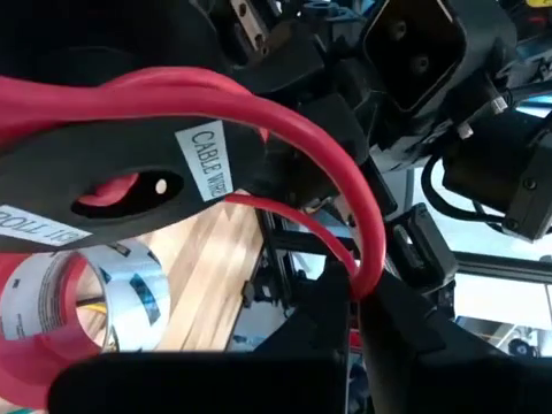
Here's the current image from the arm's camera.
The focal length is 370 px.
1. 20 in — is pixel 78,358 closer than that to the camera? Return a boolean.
True
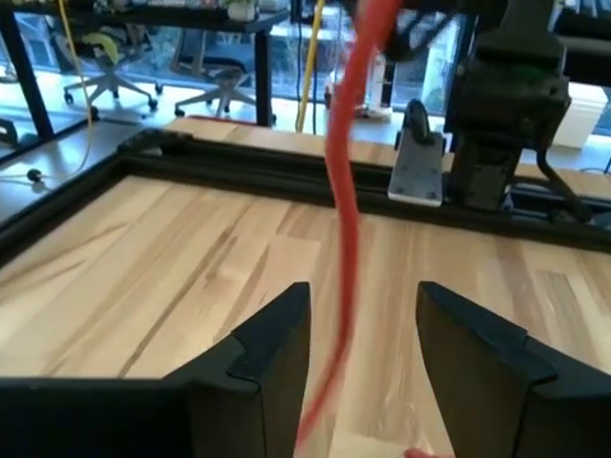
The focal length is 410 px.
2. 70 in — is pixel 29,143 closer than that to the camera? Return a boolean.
False
